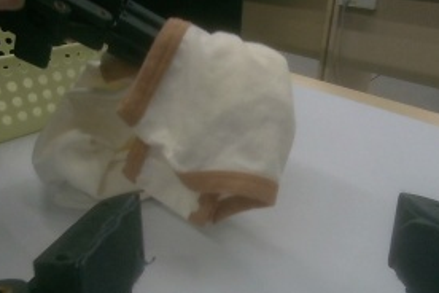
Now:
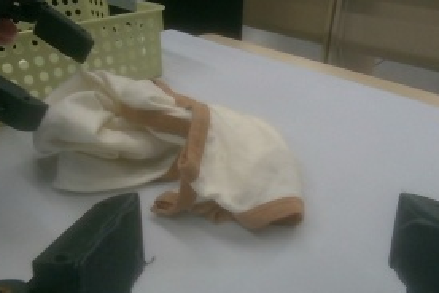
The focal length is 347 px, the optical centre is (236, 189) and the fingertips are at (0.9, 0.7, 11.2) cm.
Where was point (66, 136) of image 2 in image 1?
[63, 149]
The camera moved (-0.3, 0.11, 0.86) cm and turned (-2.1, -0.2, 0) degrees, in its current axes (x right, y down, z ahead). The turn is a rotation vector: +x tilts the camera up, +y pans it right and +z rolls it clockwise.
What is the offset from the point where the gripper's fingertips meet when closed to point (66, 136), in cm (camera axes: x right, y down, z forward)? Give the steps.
Match in image 1: (63, 149)
Lens distortion: small
Corrected for the turn = (63, 149) rotated by (2.1, 0.2, 0) degrees = (64, 136)
Parallax in x = 64 - 66 = -2 px, too small to triangulate
Depth by eye ≈ 24.2 cm
Right of the camera ≈ -12.0 cm
Down from the camera ≈ -3.8 cm
From the fingertips = (right, down, depth) - fingertips = (-12.0, -3.8, 24.2) - (0.9, 0.7, 11.2) = (-12.9, -4.5, 13.0) cm
Would closing now pinch that exact spot? no
